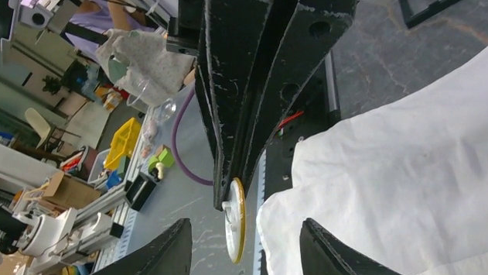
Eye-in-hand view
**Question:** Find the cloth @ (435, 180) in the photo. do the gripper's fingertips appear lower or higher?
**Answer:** lower

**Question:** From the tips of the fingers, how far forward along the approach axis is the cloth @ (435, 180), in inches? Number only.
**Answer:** 4.3

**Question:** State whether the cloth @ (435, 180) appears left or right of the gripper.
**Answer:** right

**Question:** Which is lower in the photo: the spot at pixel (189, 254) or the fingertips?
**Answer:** the spot at pixel (189, 254)

